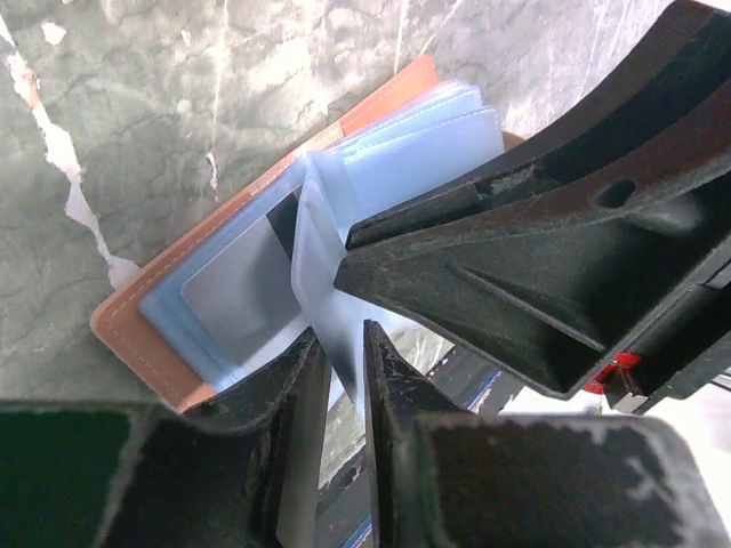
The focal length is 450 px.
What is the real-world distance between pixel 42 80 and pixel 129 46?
0.84 inches

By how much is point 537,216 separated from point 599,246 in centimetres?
1.9

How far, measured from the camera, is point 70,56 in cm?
9.9

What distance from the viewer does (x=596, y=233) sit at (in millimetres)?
111

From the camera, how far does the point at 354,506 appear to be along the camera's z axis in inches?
9.67

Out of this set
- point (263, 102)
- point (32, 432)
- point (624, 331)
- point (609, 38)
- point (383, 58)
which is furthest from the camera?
point (609, 38)

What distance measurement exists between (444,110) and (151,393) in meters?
0.14

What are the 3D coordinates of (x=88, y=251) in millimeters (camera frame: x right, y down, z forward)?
(-70, -6, 112)

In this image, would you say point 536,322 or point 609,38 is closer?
point 536,322

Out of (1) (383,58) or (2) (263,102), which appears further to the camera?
(1) (383,58)

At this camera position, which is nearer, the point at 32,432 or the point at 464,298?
the point at 32,432

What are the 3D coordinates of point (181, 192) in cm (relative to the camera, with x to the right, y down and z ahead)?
(-5.2, -2.4, 12.6)

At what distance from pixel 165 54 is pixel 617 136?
0.12 m

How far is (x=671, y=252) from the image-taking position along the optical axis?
0.11 m

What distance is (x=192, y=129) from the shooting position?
0.12m

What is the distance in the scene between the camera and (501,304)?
13.1 centimetres

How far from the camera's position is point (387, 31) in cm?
16.9

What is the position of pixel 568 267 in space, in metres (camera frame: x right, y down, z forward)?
(0.054, -0.002, 0.119)

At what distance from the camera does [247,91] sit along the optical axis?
0.13 m

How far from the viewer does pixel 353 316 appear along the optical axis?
0.15 m

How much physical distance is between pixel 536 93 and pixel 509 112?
0.04 meters

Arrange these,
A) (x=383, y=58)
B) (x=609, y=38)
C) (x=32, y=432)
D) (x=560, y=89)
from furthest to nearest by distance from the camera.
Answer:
1. (x=609, y=38)
2. (x=560, y=89)
3. (x=383, y=58)
4. (x=32, y=432)

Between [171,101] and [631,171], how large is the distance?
11.5cm
